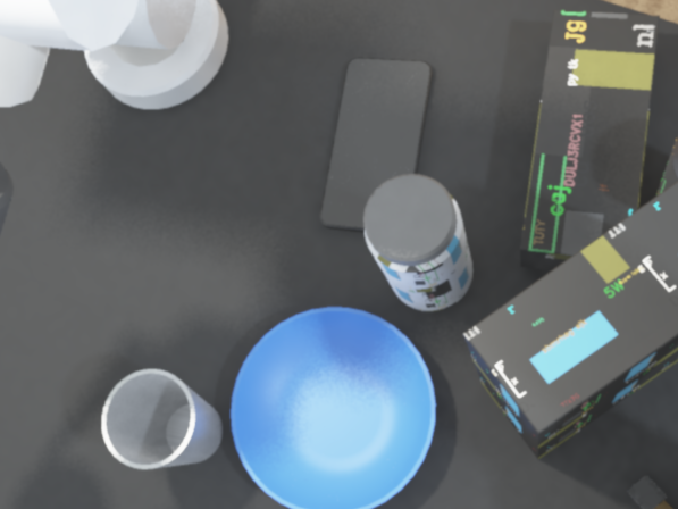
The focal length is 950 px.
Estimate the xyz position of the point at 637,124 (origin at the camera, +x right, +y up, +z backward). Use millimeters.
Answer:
(220, 96, -705)

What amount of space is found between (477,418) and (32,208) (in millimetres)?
435

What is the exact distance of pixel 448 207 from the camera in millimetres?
617

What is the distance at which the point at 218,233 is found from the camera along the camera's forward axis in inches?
31.57

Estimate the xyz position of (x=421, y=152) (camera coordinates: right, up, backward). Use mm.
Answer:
(69, 84, -786)

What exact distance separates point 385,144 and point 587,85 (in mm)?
166

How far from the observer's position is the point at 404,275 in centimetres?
64.1

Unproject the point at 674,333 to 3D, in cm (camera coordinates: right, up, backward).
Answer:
(18.1, -4.3, -51.7)

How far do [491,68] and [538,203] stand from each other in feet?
0.493

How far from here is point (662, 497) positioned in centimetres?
66.5

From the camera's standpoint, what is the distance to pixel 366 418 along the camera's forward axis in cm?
73.0

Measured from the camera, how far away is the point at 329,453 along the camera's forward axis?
2.387 feet

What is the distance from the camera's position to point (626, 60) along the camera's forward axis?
720mm

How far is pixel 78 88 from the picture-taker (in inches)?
34.28

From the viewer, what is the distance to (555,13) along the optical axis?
743 mm
